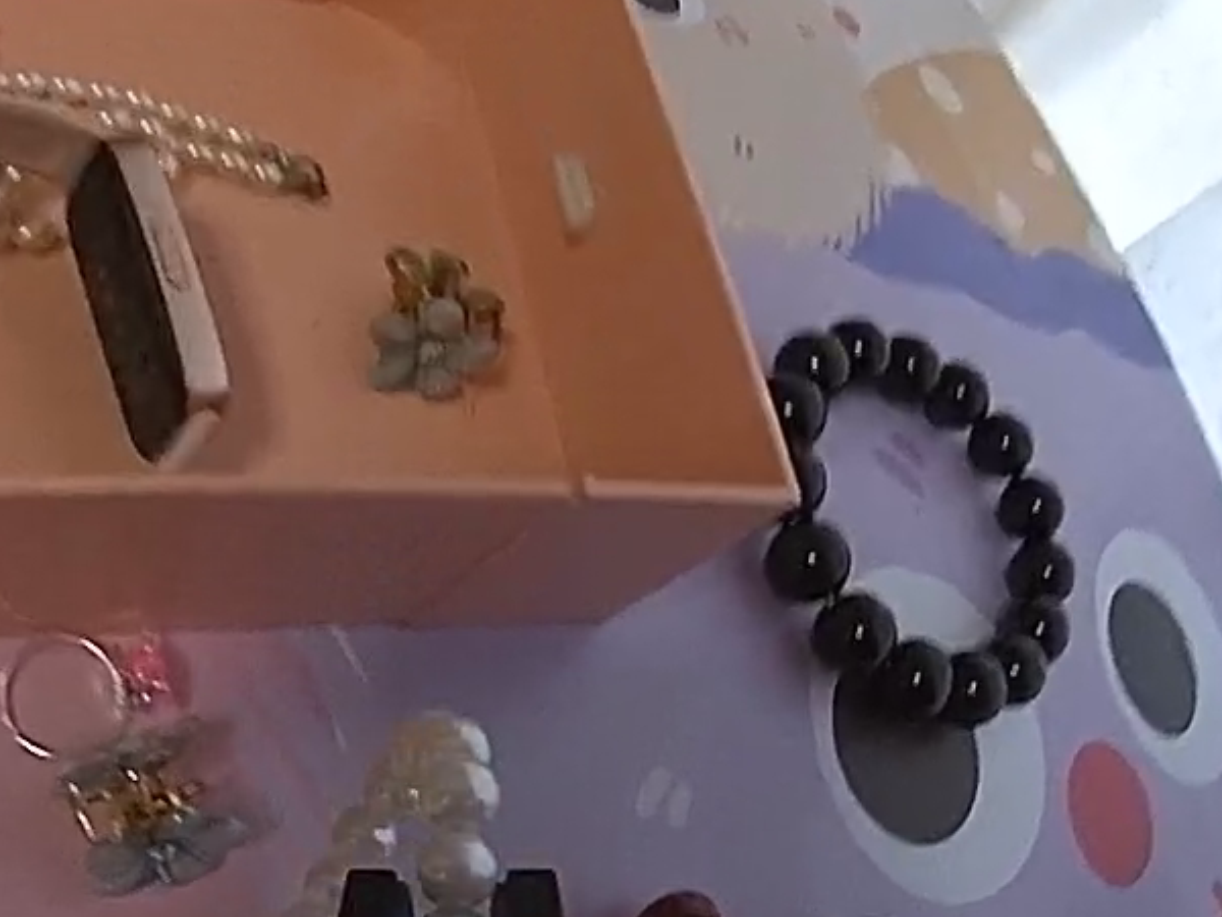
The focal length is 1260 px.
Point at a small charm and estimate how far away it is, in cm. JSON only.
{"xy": [447, 327], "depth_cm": 19.5}
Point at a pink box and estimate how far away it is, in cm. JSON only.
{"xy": [390, 5], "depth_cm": 22.9}
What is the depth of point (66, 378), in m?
0.18
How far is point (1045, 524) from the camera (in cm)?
25.8
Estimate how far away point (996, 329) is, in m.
0.30
